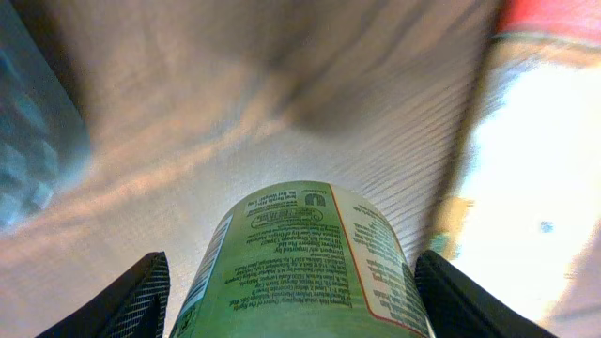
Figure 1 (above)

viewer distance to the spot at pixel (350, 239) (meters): 0.08
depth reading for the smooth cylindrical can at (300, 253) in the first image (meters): 0.07
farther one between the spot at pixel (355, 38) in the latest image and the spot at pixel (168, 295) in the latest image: spot at pixel (355, 38) in the latest image
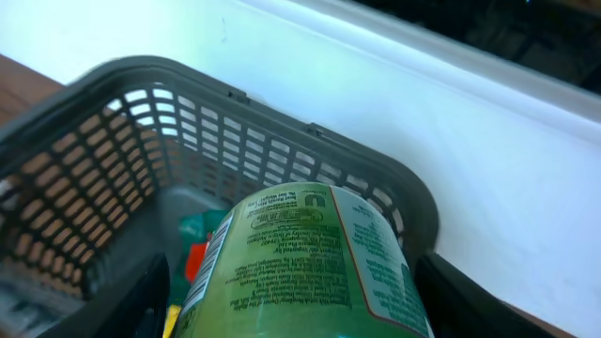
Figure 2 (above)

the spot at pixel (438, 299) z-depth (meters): 0.08
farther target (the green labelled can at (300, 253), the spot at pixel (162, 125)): spot at pixel (162, 125)
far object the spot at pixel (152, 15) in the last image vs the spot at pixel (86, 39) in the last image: spot at pixel (86, 39) in the last image
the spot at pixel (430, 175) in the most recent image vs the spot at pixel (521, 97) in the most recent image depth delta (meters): 0.11
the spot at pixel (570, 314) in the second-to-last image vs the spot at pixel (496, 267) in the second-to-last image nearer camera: spot at pixel (496, 267) in the second-to-last image
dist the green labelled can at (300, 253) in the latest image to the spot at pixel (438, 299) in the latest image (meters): 0.04
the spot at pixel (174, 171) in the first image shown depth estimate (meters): 0.23
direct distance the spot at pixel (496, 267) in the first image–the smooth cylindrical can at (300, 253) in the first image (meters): 0.18
